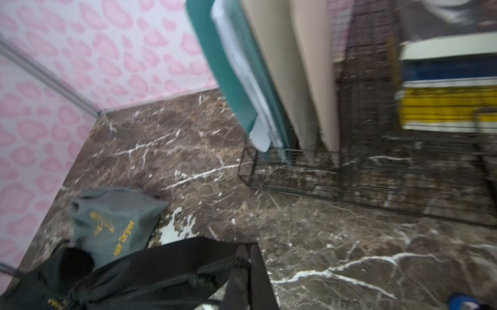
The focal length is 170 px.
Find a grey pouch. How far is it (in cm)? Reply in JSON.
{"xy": [114, 216], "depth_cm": 37.1}
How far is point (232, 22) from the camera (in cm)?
15.4
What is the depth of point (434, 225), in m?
0.28
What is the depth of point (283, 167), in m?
0.40
